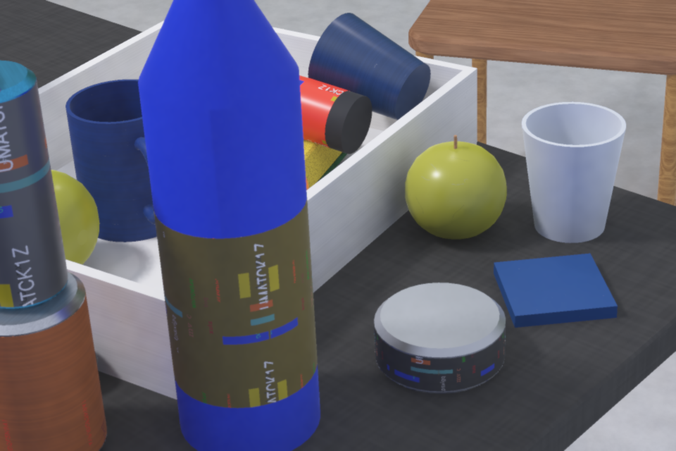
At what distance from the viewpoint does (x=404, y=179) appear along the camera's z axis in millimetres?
1100

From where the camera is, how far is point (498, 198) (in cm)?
104.6

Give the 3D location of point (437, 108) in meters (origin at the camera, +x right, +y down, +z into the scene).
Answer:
(0.078, -0.091, 1.120)

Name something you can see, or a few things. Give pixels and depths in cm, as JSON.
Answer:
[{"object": "mug", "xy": [113, 158], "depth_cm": 105.3}, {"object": "tile", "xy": [554, 290], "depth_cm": 99.1}]

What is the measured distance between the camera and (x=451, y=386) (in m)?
0.90

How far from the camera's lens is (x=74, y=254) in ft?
3.33

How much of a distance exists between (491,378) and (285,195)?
218mm

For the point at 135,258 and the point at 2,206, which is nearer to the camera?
the point at 2,206

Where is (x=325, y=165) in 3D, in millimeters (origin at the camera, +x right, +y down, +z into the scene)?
(-10, -49, 1155)

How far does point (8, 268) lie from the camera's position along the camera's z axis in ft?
2.60

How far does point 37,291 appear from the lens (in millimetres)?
805

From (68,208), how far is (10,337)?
22.0 centimetres

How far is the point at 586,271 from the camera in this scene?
3.314 feet

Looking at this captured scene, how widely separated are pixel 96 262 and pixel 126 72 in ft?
0.80

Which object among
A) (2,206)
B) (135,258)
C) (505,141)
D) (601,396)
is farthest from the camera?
(505,141)

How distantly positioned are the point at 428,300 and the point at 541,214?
0.538 feet

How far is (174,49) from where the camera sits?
749mm
